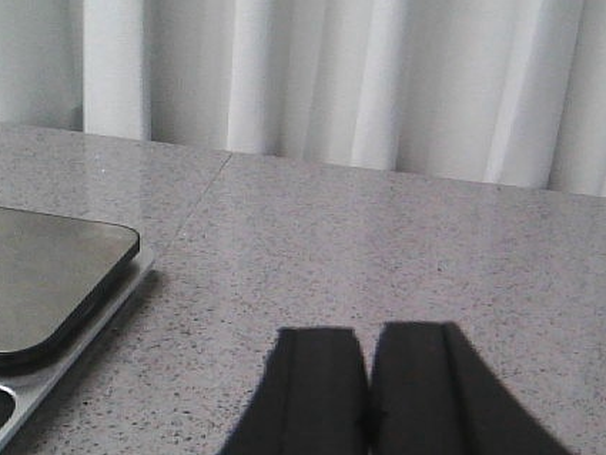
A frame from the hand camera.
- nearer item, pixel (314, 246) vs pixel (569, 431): Pixel (569, 431)
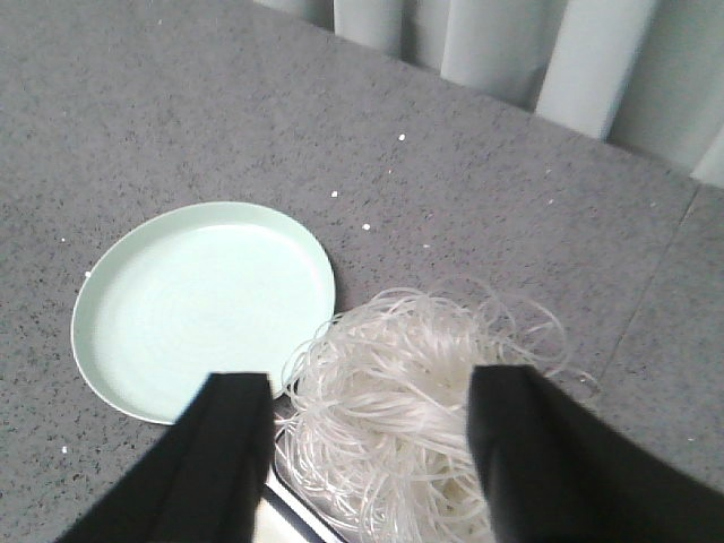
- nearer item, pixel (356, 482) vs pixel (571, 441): Pixel (571, 441)
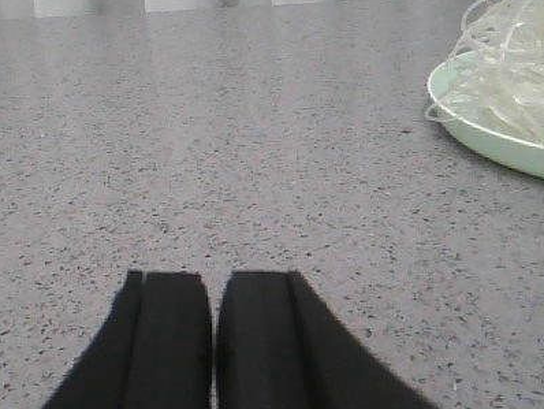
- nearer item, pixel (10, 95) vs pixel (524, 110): Pixel (524, 110)
